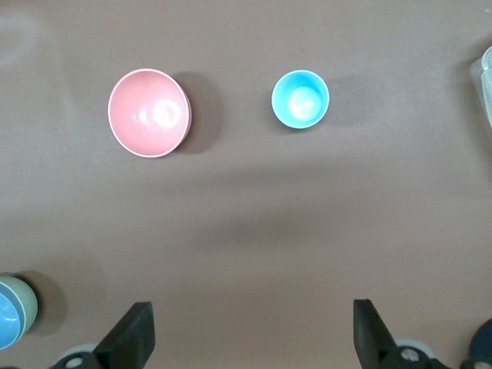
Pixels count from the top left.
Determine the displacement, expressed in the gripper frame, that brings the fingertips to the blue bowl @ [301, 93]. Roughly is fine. In the end effector's own frame, reaching the blue bowl @ [301, 93] takes a move of 5 cm right, 15 cm up and 38 cm forward.
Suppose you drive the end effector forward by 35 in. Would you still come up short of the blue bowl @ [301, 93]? No.
